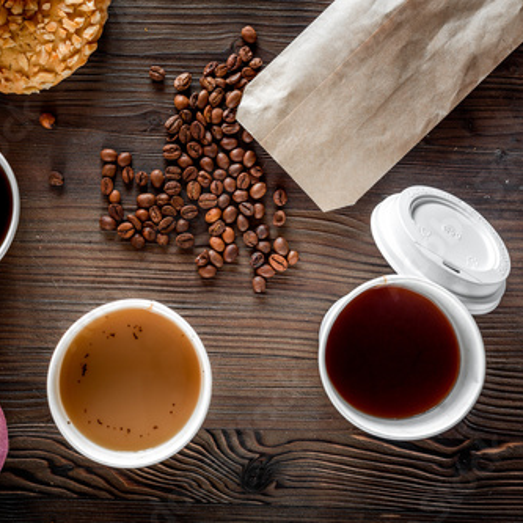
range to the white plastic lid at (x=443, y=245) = 16 inches
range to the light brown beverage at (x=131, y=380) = 17 inches
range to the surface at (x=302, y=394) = 18 inches
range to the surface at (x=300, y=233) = 18 inches
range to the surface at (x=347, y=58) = 16 inches
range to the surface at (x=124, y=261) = 18 inches
